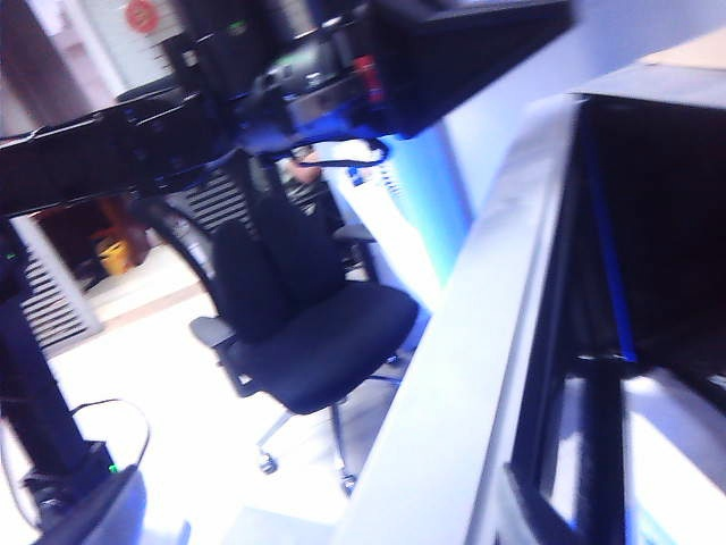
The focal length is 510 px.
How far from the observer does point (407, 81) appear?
23.1cm

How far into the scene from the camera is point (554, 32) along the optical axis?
20.3 centimetres

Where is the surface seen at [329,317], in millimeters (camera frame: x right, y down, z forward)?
(-112, 130, 1437)

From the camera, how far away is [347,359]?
50.14 inches

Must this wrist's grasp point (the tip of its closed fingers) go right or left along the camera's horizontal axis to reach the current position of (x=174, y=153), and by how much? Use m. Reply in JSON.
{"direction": "left", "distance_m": 0.109}

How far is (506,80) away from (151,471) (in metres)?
1.636

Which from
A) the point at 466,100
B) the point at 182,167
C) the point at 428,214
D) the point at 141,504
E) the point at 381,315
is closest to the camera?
the point at 141,504

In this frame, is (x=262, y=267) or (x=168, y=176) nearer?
(x=168, y=176)

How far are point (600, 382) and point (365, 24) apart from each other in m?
0.317

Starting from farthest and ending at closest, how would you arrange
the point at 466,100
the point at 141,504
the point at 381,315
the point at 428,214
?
the point at 381,315
the point at 428,214
the point at 466,100
the point at 141,504

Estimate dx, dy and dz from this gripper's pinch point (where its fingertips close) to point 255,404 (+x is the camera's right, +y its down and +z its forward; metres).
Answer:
(-0.383, 0.425, 1.684)

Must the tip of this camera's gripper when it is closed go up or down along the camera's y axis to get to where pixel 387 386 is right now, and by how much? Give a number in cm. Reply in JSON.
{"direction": "down", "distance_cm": 33.9}

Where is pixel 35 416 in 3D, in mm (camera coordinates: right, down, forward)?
(-295, 129, 458)

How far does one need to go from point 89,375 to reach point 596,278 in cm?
260.2

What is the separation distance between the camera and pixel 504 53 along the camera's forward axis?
0.213 metres

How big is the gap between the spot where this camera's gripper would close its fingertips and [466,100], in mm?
180

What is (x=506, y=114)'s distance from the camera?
1.728ft

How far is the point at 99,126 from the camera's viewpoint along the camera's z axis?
12.46 inches

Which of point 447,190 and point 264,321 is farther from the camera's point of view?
point 264,321

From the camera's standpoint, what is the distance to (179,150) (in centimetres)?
31.0

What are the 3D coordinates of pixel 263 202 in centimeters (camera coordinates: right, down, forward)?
(-28.6, -18.3, 139.3)

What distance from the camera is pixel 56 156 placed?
334mm

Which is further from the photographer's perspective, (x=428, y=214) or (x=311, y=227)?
(x=311, y=227)

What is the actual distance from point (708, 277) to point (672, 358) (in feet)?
0.223

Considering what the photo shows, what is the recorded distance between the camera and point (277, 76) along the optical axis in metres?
0.273

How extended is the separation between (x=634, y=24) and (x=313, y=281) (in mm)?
1097

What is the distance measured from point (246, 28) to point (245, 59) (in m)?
0.015
